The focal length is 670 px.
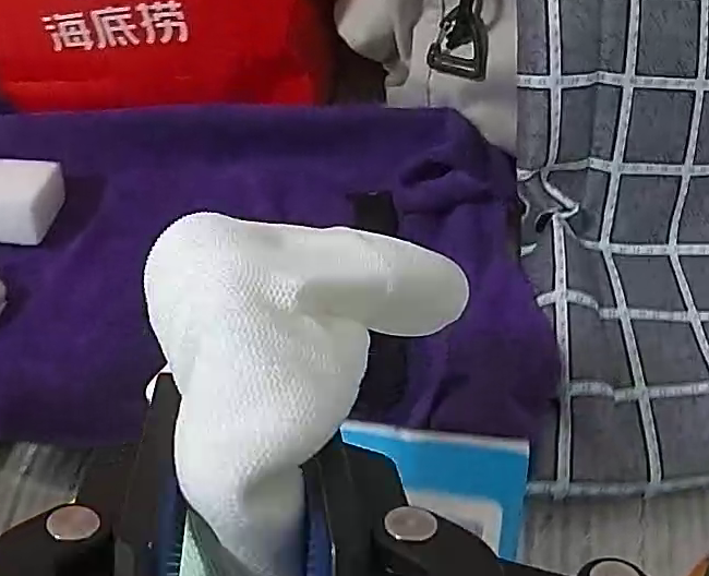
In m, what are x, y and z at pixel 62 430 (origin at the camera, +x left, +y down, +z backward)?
(0.120, 0.062, -0.257)

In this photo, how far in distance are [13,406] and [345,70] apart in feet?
0.94

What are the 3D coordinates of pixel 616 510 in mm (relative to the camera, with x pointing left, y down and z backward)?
(-112, 93, -256)

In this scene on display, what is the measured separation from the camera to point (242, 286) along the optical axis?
10.2cm

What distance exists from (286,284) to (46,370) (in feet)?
0.82

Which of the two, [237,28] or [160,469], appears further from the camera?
[237,28]

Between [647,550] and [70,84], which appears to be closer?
[647,550]

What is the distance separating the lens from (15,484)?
27.5 centimetres

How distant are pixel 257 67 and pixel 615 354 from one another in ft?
0.83

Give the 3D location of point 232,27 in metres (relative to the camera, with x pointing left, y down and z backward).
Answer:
(0.066, -0.147, -0.355)

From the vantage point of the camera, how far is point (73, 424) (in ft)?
0.85

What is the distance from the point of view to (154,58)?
0.37m

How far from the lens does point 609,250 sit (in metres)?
0.32

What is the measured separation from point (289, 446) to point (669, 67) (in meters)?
0.27

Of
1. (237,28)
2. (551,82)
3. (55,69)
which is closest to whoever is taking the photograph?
(551,82)

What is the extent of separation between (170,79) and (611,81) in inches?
10.07

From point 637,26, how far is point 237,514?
27.3cm

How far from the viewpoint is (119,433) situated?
254mm

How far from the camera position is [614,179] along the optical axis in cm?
30.7

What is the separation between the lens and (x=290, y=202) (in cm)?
37.6

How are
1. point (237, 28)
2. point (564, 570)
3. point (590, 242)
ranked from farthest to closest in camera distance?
1. point (237, 28)
2. point (590, 242)
3. point (564, 570)

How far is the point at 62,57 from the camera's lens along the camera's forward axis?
1.246 feet

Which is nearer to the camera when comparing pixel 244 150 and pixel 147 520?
pixel 147 520
